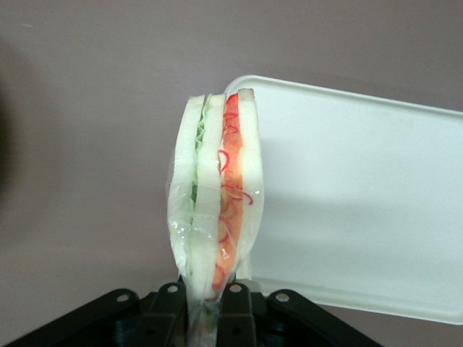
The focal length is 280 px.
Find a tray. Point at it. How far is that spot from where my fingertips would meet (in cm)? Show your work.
Where the fingertips would meet: at (212, 267), depth ≈ 16.3 cm
Tray: at (360, 233), depth ≈ 35.7 cm
Ahead = object depth − fingertip depth = 35.7 − 16.3 = 19.4 cm
Right of the fingertips ≈ 17.4 cm
Down from the fingertips ≈ 1.9 cm
Straight-line distance = √(ahead² + right² + down²) = √(19.4² + 17.4² + 1.9²) = 26.1 cm
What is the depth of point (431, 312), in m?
0.372
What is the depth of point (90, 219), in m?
0.355
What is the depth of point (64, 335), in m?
0.089
